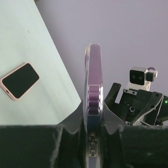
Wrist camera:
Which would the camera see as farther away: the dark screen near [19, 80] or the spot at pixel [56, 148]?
The dark screen near [19, 80]
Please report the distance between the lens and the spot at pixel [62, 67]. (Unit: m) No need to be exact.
0.75 m
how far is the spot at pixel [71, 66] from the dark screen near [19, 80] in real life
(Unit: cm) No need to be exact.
43 cm
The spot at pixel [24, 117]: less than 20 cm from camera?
No
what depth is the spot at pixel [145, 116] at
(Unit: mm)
296 mm
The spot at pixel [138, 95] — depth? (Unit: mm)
331 mm
